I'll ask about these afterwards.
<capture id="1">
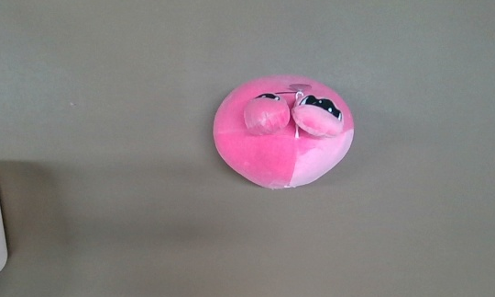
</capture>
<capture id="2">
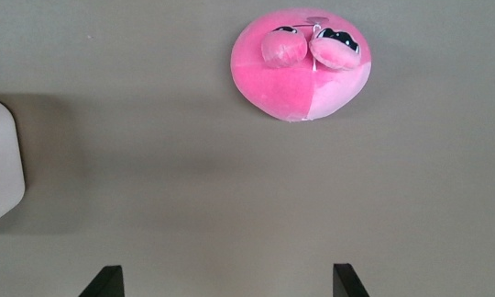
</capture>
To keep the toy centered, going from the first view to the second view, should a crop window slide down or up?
up

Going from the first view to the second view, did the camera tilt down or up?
down

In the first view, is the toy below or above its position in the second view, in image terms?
below

